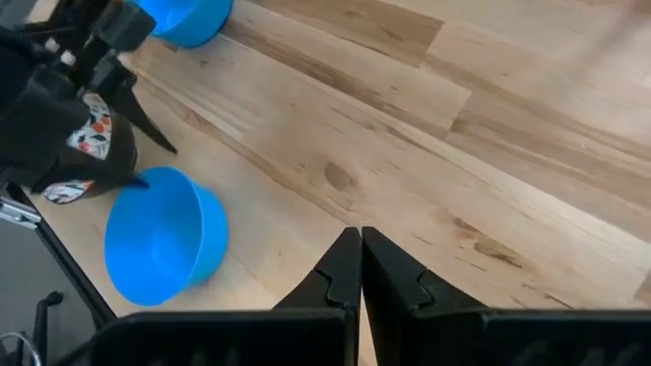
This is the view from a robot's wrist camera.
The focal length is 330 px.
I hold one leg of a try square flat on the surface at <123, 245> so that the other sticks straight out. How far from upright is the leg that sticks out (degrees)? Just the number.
76
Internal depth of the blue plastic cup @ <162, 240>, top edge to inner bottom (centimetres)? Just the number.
4.4
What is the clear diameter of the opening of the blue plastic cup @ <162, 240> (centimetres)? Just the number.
11.3
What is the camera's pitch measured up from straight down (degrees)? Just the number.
26
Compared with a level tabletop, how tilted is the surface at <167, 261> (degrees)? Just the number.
10
